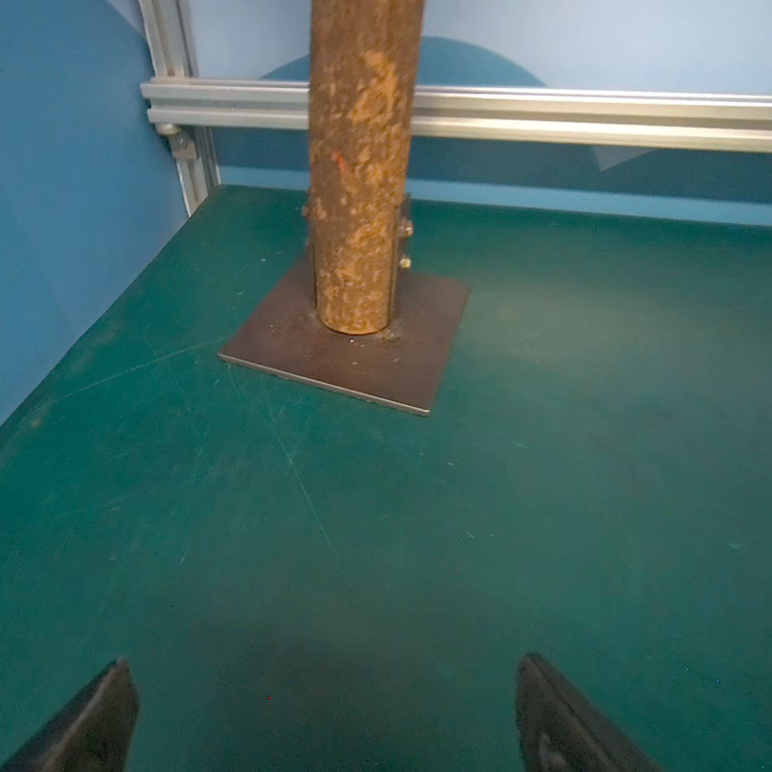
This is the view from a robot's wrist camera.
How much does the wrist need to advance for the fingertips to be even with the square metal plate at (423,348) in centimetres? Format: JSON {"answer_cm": 21.0}
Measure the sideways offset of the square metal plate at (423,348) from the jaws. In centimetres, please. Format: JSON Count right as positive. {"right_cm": 6.5}
